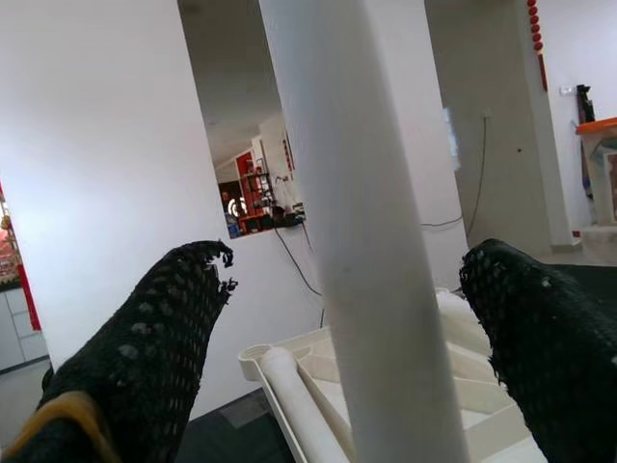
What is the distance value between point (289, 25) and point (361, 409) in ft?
0.308

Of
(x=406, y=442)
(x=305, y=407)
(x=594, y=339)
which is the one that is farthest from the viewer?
(x=305, y=407)

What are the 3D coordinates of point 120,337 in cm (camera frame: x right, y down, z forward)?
(-3.0, 1.8, 6.1)

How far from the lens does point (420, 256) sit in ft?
0.310

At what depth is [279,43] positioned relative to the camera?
0.096m

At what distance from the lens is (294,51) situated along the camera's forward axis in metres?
0.093

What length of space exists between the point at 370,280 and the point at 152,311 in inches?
1.85

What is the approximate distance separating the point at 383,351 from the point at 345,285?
0.017 m

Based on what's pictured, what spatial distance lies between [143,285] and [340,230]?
0.144ft

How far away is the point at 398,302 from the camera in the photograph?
9.0cm

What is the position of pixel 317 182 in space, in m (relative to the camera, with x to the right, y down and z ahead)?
(0.001, -0.010, 0.093)

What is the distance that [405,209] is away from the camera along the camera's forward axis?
3.64 inches

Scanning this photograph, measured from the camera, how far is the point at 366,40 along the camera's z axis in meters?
0.094

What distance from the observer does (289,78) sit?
95 mm

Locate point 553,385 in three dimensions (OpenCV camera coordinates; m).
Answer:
(0.041, 0.027, 0.066)

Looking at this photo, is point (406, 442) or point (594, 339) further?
point (406, 442)

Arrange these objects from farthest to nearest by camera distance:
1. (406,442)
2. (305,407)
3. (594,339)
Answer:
1. (305,407)
2. (406,442)
3. (594,339)

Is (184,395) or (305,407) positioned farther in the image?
(305,407)

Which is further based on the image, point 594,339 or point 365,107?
point 365,107

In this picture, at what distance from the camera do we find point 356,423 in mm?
94

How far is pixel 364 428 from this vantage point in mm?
92

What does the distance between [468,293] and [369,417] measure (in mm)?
37

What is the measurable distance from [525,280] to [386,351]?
0.034 m
